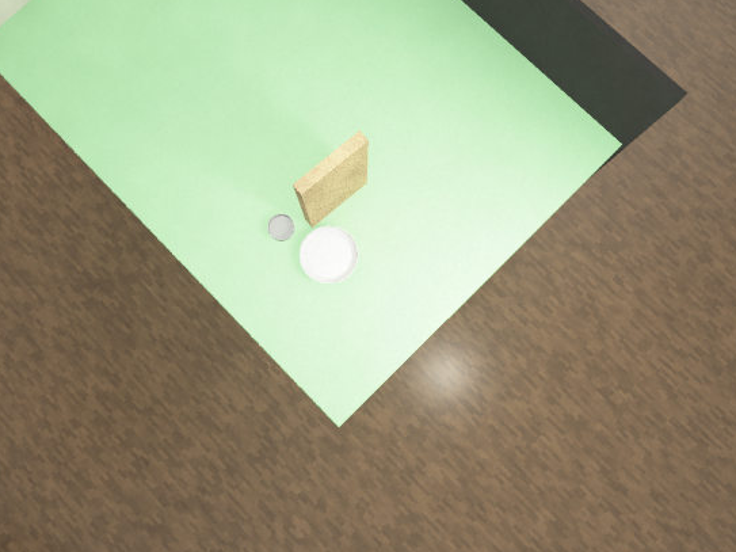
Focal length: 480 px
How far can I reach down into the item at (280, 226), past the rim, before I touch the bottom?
Around 1.1 centimeters.

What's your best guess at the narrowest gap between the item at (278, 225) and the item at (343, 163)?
Around 2.8 centimeters.

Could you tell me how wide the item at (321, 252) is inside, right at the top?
Around 13.4 centimeters.

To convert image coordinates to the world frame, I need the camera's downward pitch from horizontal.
Around 79 degrees.

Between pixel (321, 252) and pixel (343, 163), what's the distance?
Around 24.4 centimeters.

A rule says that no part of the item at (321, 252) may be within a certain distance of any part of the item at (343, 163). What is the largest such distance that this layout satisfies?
Around 1.1 centimeters.

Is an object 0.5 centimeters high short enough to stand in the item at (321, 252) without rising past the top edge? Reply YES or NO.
YES.

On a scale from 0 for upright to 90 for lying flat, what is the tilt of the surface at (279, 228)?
Around 89 degrees.

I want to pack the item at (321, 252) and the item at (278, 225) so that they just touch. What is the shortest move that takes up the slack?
Around 3.2 centimeters.

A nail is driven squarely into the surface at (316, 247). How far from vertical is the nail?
Around 1 degree.

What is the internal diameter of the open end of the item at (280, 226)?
Around 6.1 centimeters.

